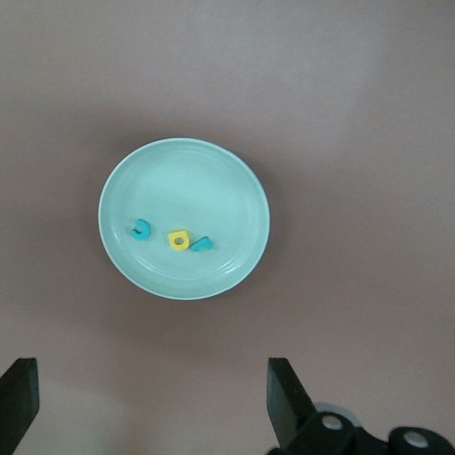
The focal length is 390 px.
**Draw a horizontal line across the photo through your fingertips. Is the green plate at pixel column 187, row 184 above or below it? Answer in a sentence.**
In the photo, the green plate at pixel column 187, row 184 is above the fingertips.

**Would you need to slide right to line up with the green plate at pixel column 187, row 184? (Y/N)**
Y

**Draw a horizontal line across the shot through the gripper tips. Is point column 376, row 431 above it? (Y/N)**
N.

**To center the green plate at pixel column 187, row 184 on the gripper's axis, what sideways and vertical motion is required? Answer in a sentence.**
In the gripper frame, pointing the fingers straight at the green plate at pixel column 187, row 184 calls for a shift of 0.021 m right and 0.076 m up.

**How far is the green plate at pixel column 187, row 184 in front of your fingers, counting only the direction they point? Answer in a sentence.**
The fingertips would come level with the green plate at pixel column 187, row 184 after a forward move of 0.301 m.

